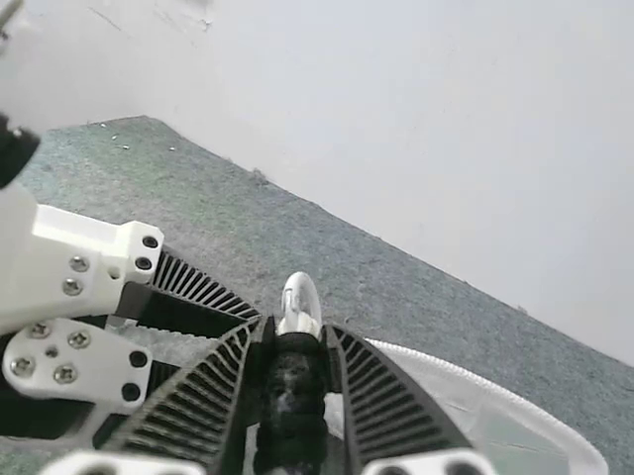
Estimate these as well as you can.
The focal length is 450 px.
which one closer to camera, the spot at [551, 390] or the spot at [441, 290]? The spot at [551, 390]
Is the spot at [518, 23] further away from the camera than the spot at [317, 103]? Nope
How far away does the spot at [435, 100] sit from the point where this was shot? 19.6 inches
depth from camera for the spot at [74, 37] 31.4 inches
